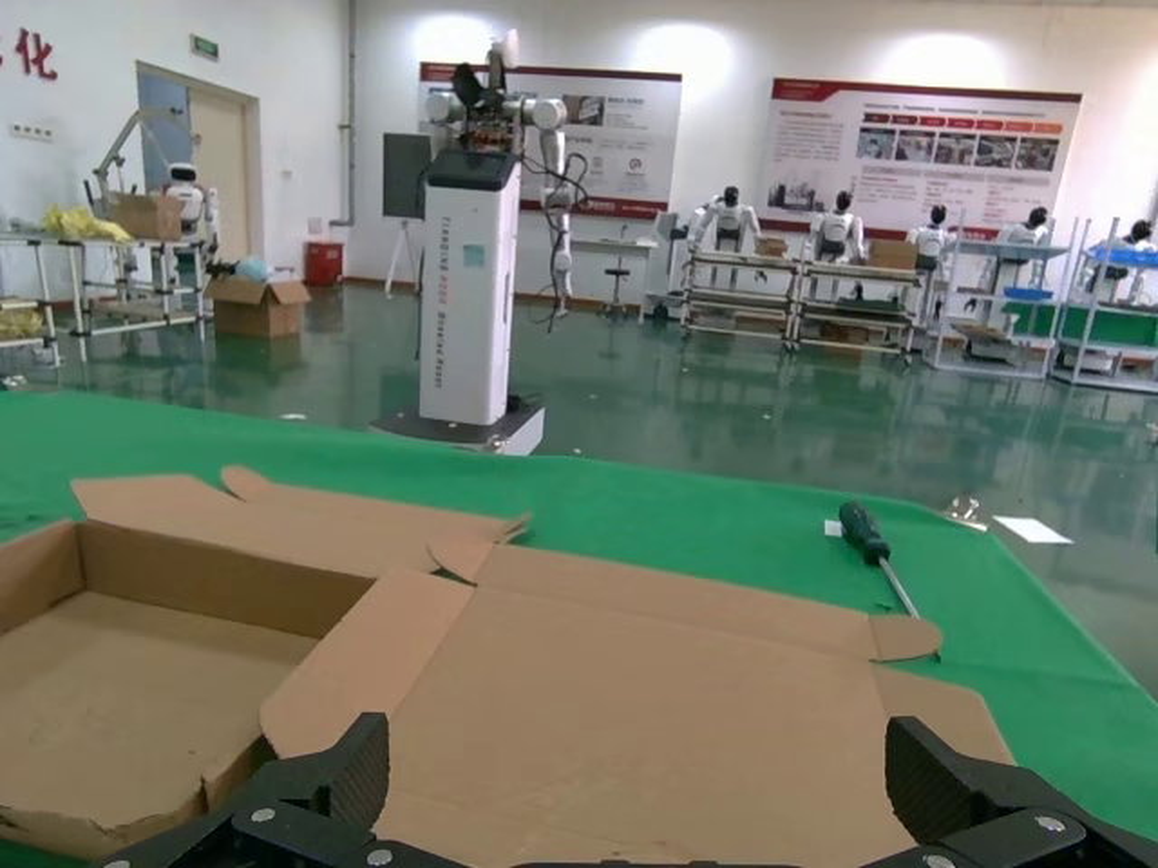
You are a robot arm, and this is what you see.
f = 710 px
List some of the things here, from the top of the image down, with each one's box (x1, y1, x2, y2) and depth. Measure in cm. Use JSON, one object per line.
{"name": "white humanoid robot", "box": [376, 33, 581, 454], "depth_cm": 258.1}
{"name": "green exit sign", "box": [190, 34, 219, 61], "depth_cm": 544.1}
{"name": "wall poster", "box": [420, 63, 682, 219], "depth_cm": 636.0}
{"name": "wall poster", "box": [758, 80, 1080, 239], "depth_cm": 605.9}
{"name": "white humanoid robot", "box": [161, 163, 221, 286], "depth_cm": 495.7}
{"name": "white humanoid robot", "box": [689, 186, 760, 289], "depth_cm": 615.2}
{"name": "brown cardboard box", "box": [110, 193, 183, 241], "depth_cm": 461.1}
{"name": "white humanoid robot", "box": [1082, 221, 1156, 306], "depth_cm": 526.5}
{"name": "brown cardboard box", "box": [755, 235, 787, 257], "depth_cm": 617.9}
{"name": "brown cardboard box", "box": [868, 241, 917, 271], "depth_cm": 600.1}
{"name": "red box", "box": [304, 242, 344, 286], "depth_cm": 667.6}
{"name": "metal shelf cart", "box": [1051, 244, 1158, 394], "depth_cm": 520.2}
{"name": "brown cardboard box", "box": [206, 277, 311, 338], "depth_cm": 520.0}
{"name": "open cardboard box", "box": [0, 468, 1010, 866], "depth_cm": 33.5}
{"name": "brown cardboard box", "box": [226, 470, 1010, 866], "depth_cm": 33.5}
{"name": "brown cardboard box", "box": [0, 477, 521, 859], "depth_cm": 43.7}
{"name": "green screwdriver", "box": [840, 501, 921, 618], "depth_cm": 65.8}
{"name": "white paper", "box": [993, 515, 1073, 544], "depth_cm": 286.6}

